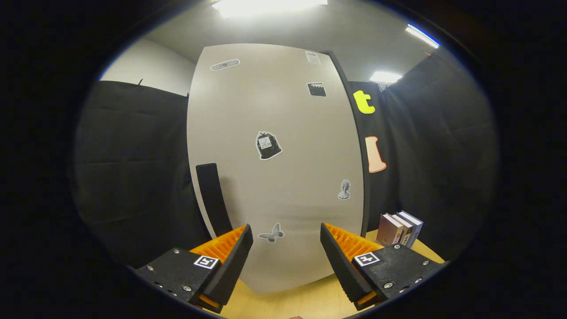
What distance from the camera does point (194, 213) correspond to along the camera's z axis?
83.4 cm

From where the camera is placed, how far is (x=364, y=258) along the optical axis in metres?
0.064

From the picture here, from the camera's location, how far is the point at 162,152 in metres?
0.708

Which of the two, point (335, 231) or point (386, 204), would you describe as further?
point (386, 204)

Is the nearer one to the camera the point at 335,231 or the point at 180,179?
the point at 335,231

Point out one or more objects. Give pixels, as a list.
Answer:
- tall pale cabinet (274,168)
- dark vertical handle (213,199)
- wooden table (292,301)

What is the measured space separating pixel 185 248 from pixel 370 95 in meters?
2.123

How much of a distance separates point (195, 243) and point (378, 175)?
1485mm

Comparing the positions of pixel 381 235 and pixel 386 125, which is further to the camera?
pixel 386 125

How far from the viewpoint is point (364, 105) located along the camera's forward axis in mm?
1065

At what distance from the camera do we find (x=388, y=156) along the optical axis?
956 mm

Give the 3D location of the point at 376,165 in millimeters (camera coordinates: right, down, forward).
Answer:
(694, 1, 971)

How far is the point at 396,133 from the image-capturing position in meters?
0.922

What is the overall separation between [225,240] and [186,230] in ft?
3.284

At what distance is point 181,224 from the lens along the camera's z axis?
0.719 m

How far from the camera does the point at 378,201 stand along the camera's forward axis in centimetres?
92.6

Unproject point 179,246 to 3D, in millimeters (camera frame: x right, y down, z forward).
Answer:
(-732, 636, 621)

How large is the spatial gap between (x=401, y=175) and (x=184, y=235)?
1.667 m
